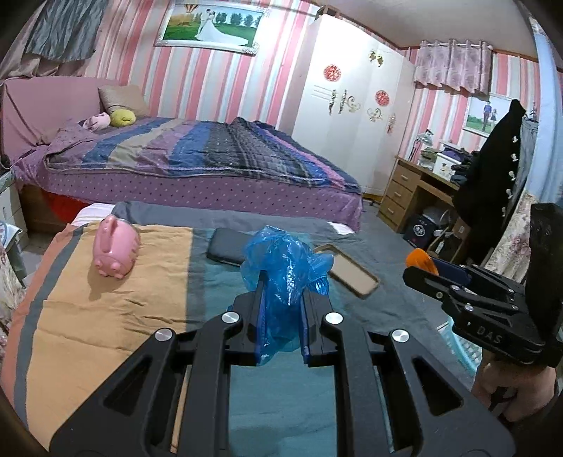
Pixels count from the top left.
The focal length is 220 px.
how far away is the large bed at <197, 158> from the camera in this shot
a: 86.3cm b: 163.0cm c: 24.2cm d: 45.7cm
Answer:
a: 86.3cm
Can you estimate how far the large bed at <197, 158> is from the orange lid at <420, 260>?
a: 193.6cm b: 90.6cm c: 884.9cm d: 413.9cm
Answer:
b: 90.6cm
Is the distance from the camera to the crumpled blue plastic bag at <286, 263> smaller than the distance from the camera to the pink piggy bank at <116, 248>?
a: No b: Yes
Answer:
b: Yes
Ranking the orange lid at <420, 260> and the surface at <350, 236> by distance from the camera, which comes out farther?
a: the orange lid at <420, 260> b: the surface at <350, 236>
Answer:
b: the surface at <350, 236>
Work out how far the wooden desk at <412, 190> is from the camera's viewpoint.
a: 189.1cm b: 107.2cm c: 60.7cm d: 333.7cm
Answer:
a: 189.1cm
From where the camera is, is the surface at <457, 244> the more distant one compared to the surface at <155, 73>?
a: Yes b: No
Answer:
b: No
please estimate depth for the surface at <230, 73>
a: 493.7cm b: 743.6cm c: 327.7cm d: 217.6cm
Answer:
d: 217.6cm
